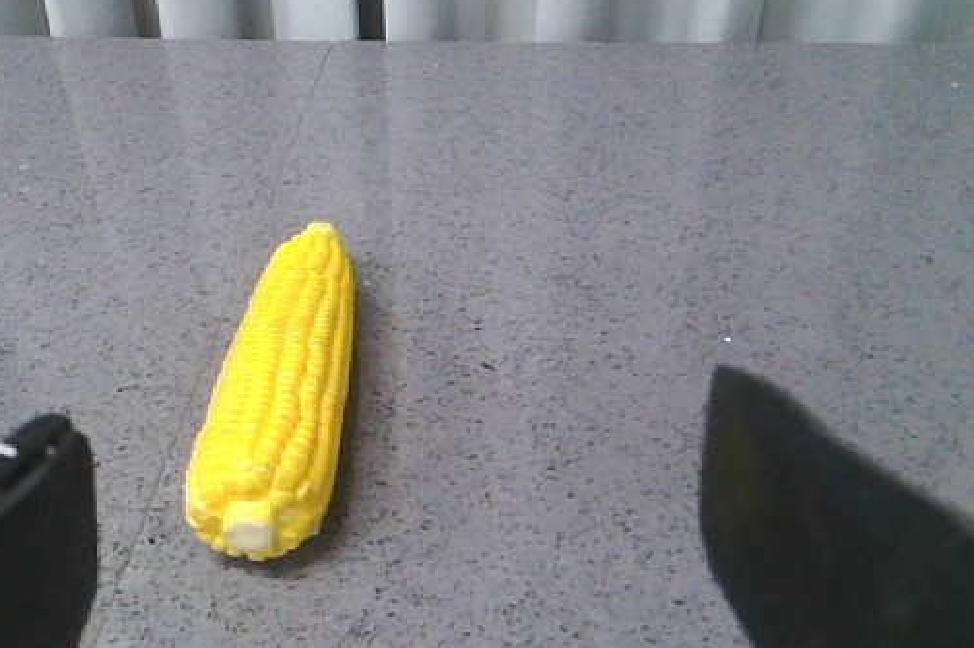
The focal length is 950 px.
<question>Does the corn come in narrower than 6 cm?</question>
<answer>yes</answer>
<question>Keeping the camera still, which direction would the corn have to move to be centred left-to-right in the image? Answer left or right.</question>
<answer>right</answer>
